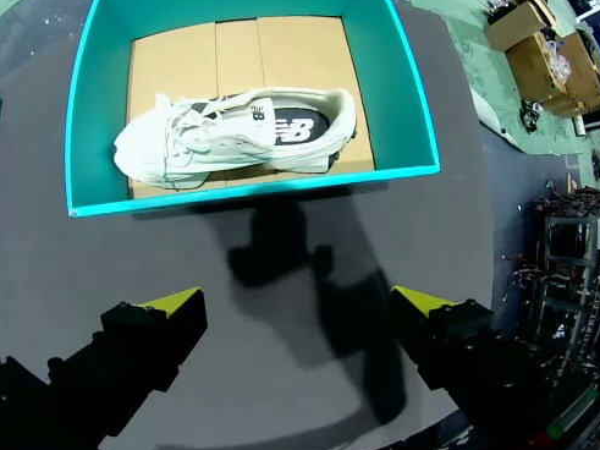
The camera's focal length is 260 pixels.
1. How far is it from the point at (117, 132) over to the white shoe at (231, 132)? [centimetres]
18.5cm
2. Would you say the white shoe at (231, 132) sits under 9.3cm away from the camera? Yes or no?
No
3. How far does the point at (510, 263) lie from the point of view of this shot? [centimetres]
141.2cm
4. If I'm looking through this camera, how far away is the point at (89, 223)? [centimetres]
29.5cm
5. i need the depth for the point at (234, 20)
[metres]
0.302m
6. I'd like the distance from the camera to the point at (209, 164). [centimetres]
25.0cm
